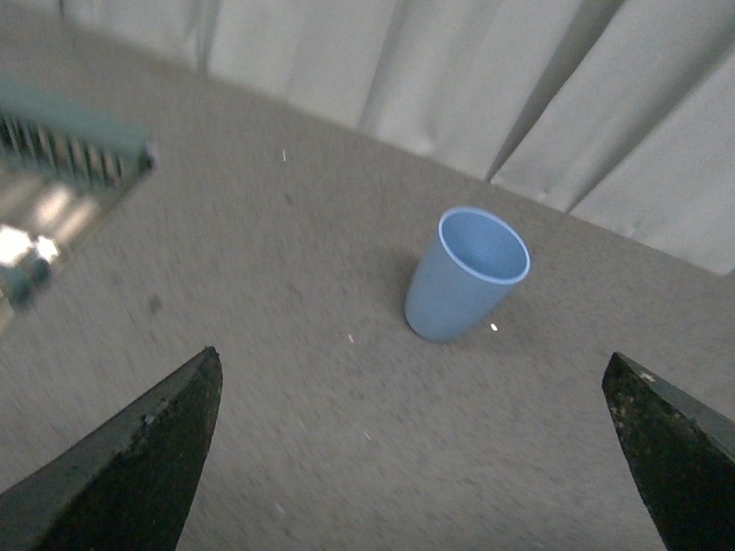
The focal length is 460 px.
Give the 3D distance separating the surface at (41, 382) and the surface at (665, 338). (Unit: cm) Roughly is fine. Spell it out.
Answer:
sixty-two centimetres
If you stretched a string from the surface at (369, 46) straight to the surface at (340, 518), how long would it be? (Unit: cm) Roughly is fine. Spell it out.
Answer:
forty-eight centimetres
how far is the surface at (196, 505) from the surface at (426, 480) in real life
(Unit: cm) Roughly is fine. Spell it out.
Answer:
sixteen centimetres
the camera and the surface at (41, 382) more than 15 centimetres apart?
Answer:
yep
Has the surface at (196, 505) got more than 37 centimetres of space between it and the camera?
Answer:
nope
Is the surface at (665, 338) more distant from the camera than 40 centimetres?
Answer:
yep
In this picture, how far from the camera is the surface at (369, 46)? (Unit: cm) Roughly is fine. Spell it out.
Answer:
fifty-two centimetres
